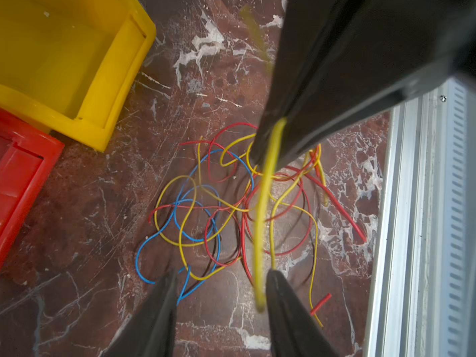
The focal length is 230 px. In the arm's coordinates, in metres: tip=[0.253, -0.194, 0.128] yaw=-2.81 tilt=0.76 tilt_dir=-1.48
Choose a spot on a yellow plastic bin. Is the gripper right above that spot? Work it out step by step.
Yellow plastic bin: at (33, 31)
Going straight down, the gripper lands at: (192, 247)
Gap right in the picture ≈ -0.156 m
Gap up in the picture ≈ 0.183 m
Picture right, in the arm's axes = (cos(yaw), sin(yaw)) = (cos(-2.81), sin(-2.81)) = (-0.946, -0.326)
Picture up, in the arm's axes = (-sin(yaw), cos(yaw)) = (0.326, -0.946)
Move = gap right × picture right + gap up × picture up = -0.156 × (-0.946, -0.326) + 0.183 × (0.326, -0.946) = (0.207, -0.122) m
New position = tip + move = (0.253, -0.194) + (0.207, -0.122) = (0.460, -0.316) m
Distance to move = √(0.207² + (-0.122)²) = 0.240 m
Lined up (within 0.02 m)? 0.240 ≥ 0.02, so no
